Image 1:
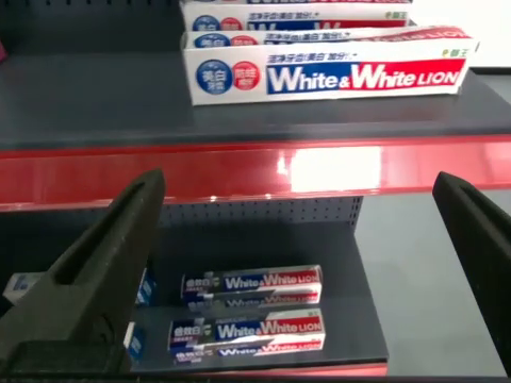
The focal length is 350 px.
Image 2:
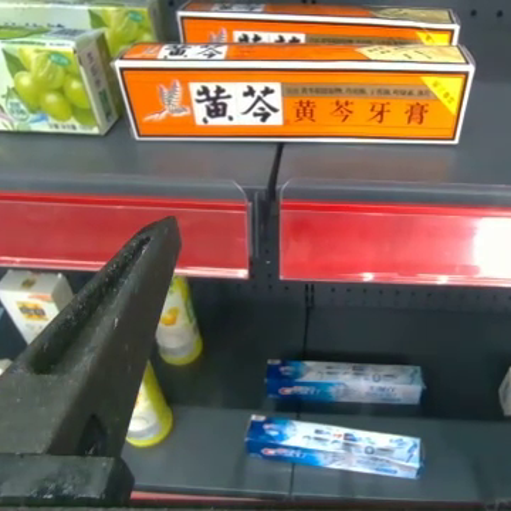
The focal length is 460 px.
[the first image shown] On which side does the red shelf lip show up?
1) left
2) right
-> 1
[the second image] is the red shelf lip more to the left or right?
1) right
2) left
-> 1
